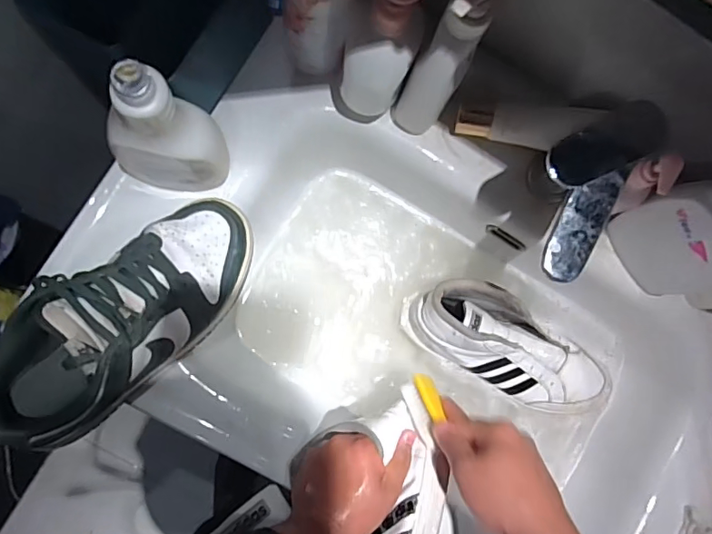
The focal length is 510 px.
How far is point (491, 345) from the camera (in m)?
0.582
